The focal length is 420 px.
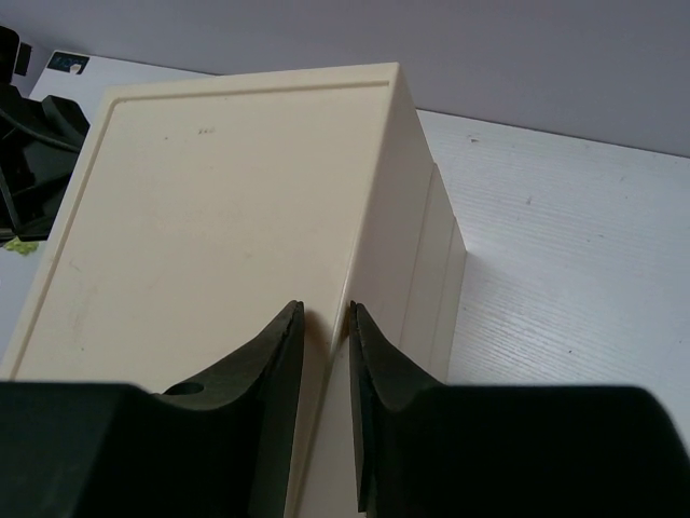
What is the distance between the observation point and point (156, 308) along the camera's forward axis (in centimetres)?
17.4

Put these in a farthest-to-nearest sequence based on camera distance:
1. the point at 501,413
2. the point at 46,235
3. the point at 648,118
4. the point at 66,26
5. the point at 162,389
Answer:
the point at 66,26 → the point at 648,118 → the point at 46,235 → the point at 162,389 → the point at 501,413

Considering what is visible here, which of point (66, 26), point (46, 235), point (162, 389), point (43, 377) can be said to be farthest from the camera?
point (66, 26)

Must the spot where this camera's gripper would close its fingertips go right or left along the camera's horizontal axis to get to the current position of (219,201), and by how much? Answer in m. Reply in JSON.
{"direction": "left", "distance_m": 0.047}

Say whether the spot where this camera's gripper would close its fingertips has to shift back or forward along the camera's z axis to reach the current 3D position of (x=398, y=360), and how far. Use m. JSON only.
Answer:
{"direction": "back", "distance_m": 0.056}

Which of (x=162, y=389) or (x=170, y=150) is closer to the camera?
(x=162, y=389)

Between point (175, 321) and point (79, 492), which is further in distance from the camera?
point (175, 321)

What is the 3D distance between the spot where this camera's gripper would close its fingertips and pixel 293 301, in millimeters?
13

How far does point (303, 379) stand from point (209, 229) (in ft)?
0.251

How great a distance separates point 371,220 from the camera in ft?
0.509

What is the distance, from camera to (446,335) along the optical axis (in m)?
0.324

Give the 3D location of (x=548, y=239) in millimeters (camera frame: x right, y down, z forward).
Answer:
(169, -22, 351)

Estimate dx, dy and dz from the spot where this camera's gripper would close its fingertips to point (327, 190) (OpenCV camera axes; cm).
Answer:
(-0.1, -4.5, 1.0)

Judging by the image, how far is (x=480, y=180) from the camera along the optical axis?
1.265 feet

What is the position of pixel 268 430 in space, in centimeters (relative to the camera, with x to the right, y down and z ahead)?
(-1.7, 3.7, 9.4)

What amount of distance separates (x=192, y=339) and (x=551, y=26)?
29.2cm

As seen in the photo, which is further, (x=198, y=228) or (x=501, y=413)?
(x=198, y=228)

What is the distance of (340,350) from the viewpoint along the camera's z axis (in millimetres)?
142

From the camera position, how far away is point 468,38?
31.6 centimetres

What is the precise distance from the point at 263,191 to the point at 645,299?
30.0cm

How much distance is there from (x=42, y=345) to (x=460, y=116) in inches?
15.07

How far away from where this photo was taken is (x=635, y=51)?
266 mm

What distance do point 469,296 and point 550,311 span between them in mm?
64

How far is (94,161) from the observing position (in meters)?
0.217

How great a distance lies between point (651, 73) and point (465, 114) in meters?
0.158

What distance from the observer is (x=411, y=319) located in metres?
0.216

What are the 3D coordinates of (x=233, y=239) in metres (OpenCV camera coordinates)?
(-0.045, -0.011, 0.169)
